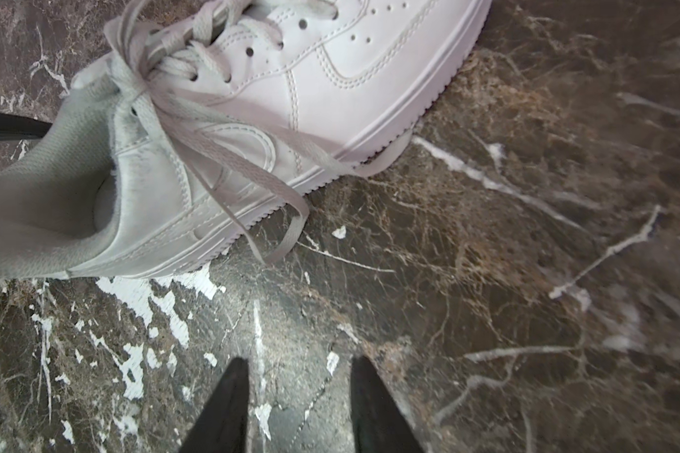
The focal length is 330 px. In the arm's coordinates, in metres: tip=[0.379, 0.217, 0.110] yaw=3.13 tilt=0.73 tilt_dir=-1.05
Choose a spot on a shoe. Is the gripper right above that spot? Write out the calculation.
Shoe: pixel (232, 106)
Spot straight below the gripper: (370, 309)
Error right in the picture ≈ -0.041 m
Error up in the picture ≈ 0.090 m
Picture right, in the arm's axes = (cos(yaw), sin(yaw)) = (cos(3.13), sin(3.13)) = (-1.000, 0.012)
Picture up, in the arm's axes = (-sin(yaw), cos(yaw)) = (-0.012, -1.000)
Move = error right · picture right + error up · picture up = -0.041 · (-1.000, 0.012) + 0.090 · (-0.012, -1.000) = (0.040, -0.090) m
New position = tip + move = (0.379, 0.217) + (0.040, -0.090) = (0.419, 0.127) m
Distance to move = √(0.040² + (-0.090)²) = 0.098 m
Lined up (within 0.02 m)? 0.098 ≥ 0.02, so no
